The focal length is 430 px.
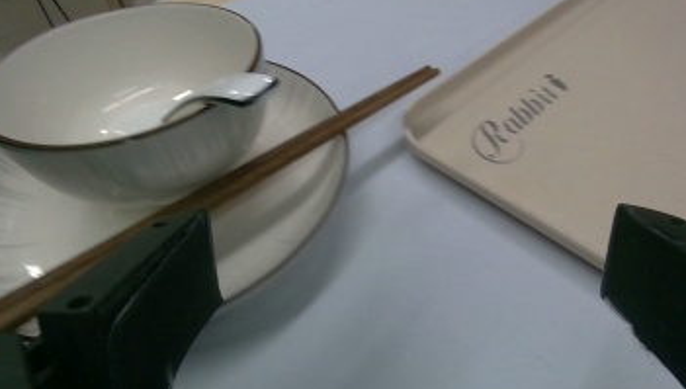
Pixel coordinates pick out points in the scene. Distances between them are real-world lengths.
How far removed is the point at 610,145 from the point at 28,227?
31.1 cm

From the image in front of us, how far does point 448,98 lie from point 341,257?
135 mm

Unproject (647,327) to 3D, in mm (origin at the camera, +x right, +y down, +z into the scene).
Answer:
(58, 25, 77)

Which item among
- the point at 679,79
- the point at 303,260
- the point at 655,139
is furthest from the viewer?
the point at 679,79

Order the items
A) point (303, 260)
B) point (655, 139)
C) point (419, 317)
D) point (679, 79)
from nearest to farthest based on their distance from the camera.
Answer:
point (419, 317) → point (303, 260) → point (655, 139) → point (679, 79)

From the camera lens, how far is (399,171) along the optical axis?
0.235 meters

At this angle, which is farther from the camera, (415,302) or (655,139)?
(655,139)

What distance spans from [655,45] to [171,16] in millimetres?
333

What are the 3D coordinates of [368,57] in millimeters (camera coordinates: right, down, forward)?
(19, -101, 313)

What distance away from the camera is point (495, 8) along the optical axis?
0.356 meters

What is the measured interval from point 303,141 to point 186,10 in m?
0.096

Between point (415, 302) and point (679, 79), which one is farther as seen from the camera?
point (679, 79)

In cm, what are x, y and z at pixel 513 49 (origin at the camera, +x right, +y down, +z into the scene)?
(12.5, -10.6, 30.3)

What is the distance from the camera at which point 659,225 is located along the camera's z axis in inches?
2.96

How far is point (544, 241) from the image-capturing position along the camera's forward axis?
0.200m

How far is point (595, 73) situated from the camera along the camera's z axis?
284 millimetres

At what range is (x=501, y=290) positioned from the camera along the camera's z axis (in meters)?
0.184

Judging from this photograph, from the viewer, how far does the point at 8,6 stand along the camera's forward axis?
117.7 centimetres

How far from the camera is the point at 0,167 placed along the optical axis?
22.0 cm

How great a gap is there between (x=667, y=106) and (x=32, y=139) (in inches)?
13.76

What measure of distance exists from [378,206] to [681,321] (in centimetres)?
15.6

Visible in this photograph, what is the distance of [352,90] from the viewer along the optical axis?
11.26 inches

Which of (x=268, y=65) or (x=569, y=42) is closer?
(x=268, y=65)
